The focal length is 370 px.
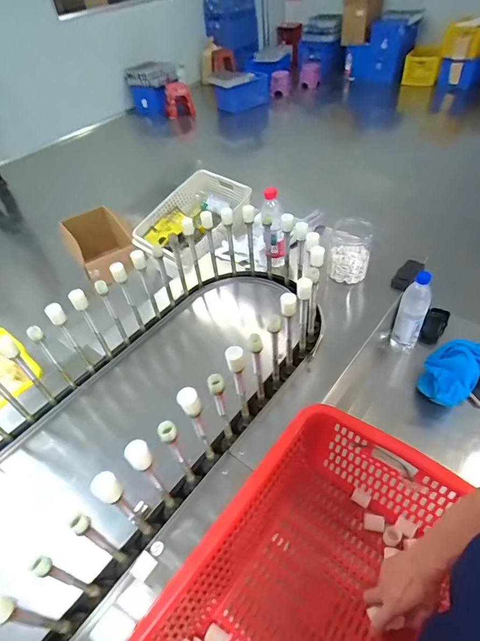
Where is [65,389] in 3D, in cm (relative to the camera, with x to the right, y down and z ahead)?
(-38.0, 15.1, 80.9)

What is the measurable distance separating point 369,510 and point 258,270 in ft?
2.12

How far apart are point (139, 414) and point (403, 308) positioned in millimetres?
741

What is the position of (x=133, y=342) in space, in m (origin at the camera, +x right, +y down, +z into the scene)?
(-0.261, 0.055, 0.907)

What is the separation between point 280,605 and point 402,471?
31.7 cm

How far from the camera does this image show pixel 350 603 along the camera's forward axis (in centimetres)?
63.7

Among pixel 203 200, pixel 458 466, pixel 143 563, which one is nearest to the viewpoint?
pixel 143 563

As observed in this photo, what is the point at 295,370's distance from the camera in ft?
2.61

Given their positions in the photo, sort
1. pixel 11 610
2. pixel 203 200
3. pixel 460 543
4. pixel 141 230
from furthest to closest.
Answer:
pixel 203 200 → pixel 141 230 → pixel 460 543 → pixel 11 610

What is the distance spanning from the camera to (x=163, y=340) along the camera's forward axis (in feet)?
3.29

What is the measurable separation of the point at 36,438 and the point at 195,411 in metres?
0.44

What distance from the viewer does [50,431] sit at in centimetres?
78.6

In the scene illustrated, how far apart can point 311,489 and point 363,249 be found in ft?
1.92

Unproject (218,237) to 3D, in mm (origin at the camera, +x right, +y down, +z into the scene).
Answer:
(-67, -254, 1139)

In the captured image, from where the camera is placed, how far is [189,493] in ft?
2.18

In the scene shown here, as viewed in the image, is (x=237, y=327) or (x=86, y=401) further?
(x=237, y=327)

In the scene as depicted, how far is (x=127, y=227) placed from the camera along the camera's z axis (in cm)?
238.5

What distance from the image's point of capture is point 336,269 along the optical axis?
3.153 ft

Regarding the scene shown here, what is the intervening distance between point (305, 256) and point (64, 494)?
728 mm

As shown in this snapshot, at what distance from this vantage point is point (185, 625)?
23.13 inches

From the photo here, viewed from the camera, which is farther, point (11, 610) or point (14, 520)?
point (14, 520)

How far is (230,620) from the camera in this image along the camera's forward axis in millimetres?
643
